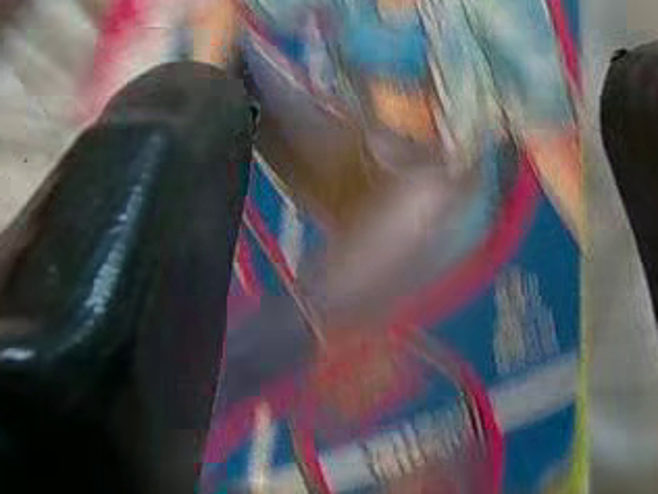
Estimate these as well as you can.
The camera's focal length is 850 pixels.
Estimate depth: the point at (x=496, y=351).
7.8 inches

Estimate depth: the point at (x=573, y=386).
7.4 inches

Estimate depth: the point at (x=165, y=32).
10.6 inches

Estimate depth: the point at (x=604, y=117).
4.0 inches

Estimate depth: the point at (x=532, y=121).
8.7 inches

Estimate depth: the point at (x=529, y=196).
8.3 inches

